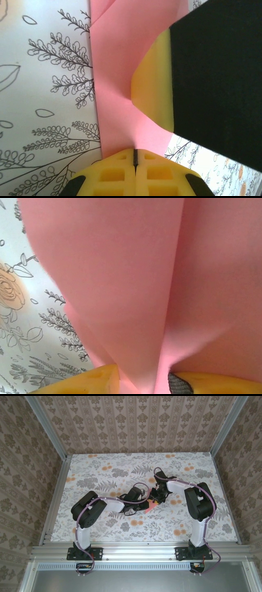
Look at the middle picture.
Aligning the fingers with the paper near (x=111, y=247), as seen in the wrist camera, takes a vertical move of six centimetres up.
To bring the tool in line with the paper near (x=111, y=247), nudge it left.
